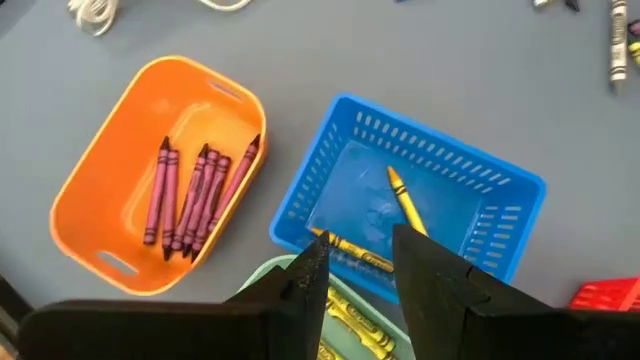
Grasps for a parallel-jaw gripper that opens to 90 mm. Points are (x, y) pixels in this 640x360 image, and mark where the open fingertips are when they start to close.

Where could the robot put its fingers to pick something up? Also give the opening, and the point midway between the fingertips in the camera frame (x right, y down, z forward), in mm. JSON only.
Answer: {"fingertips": [[380, 166], [457, 127]], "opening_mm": 66, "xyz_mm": [72, -27, 243]}

